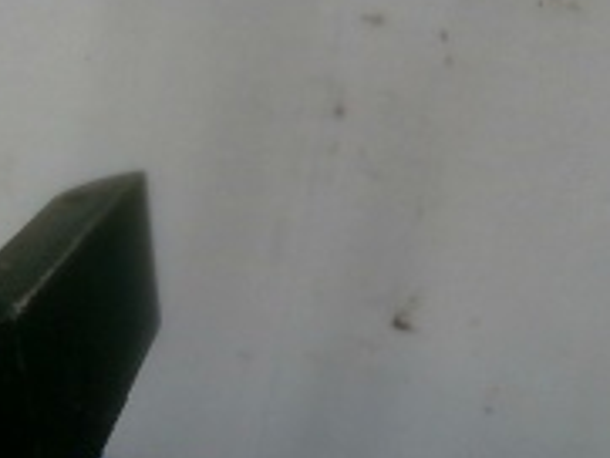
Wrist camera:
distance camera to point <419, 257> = 24.4 centimetres
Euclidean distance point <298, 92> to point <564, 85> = 8.6 centimetres
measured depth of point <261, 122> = 24.6 centimetres
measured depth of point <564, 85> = 22.5 centimetres
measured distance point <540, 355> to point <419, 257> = 5.2 centimetres
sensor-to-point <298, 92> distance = 24.2 centimetres
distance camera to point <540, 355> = 24.3 centimetres
